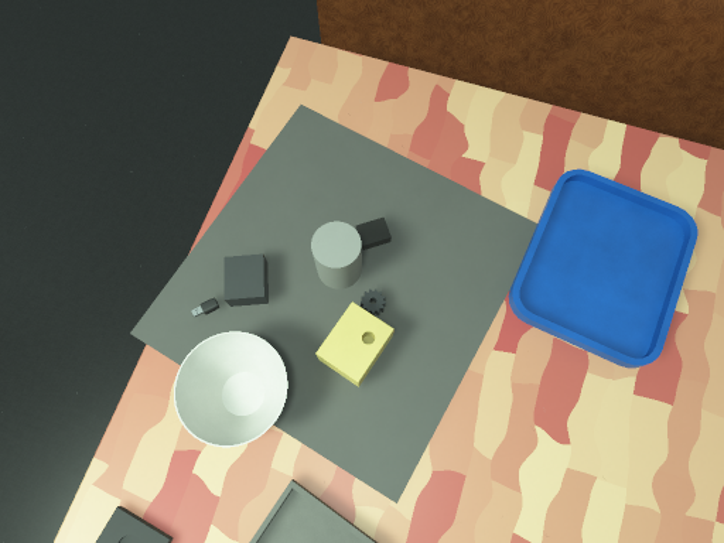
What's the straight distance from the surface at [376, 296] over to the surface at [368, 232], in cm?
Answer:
Roughly 7.9 cm
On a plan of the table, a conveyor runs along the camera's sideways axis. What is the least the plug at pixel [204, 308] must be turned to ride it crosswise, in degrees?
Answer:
Roughly 64 degrees
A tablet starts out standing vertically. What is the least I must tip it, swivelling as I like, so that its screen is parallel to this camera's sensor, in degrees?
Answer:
Roughly 71 degrees
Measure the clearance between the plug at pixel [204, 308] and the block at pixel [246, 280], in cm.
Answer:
Roughly 1.2 cm
